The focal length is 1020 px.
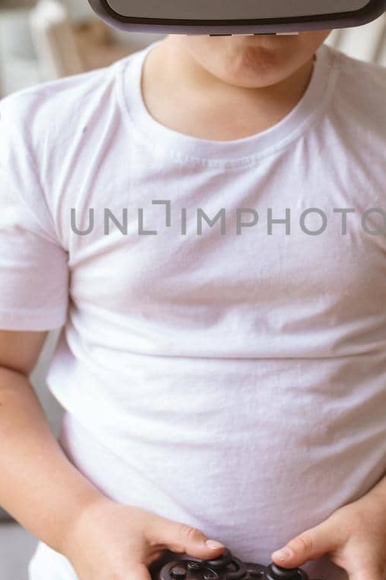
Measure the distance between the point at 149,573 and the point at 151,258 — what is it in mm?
188

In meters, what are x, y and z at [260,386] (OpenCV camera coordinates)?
(0.04, 0.06, 0.65)

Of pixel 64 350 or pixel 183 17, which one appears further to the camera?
pixel 64 350

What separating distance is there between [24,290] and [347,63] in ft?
0.88

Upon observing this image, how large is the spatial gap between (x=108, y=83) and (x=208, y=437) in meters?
0.24

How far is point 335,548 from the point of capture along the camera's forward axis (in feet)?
2.00

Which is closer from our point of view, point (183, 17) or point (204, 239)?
point (183, 17)

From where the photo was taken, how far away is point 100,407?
0.69 m

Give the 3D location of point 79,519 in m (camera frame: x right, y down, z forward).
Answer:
(-0.07, 0.14, 0.63)

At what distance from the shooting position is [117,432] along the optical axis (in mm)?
681

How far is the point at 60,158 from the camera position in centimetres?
65

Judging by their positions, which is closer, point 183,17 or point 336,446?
point 183,17

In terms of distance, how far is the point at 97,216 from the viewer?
0.65 m

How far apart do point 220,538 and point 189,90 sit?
0.29m

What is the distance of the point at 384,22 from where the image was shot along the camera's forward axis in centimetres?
383

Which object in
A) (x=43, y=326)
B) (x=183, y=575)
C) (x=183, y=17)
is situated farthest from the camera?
(x=43, y=326)

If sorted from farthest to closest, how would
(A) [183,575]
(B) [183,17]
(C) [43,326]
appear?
1. (C) [43,326]
2. (A) [183,575]
3. (B) [183,17]

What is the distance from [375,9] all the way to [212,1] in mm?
69

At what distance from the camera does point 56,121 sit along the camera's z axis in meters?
0.66

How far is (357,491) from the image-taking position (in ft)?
2.20

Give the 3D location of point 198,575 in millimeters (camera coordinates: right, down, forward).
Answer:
(3, 155, 569)

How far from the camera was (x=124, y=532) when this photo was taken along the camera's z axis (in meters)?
0.60

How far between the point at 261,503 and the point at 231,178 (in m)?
0.21
